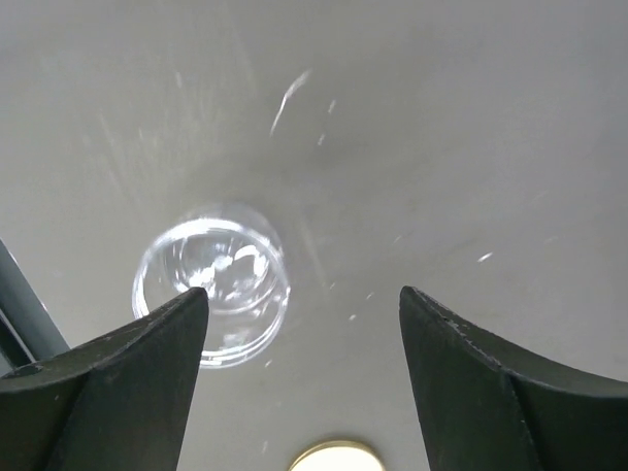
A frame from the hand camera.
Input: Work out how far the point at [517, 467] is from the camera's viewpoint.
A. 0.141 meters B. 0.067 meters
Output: B.
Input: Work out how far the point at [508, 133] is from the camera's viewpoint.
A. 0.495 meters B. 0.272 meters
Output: B.
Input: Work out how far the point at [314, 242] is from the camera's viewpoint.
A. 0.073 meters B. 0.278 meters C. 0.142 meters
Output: B.
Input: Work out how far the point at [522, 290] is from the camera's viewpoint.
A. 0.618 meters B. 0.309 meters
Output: B.
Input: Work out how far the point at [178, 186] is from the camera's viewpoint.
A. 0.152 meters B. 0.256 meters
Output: B.
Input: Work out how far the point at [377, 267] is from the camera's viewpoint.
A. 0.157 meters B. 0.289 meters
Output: B.
